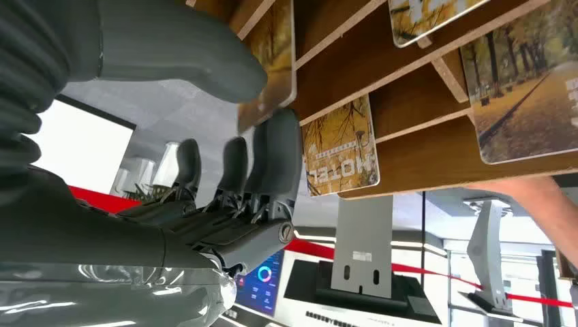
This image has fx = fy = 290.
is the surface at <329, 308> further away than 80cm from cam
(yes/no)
no

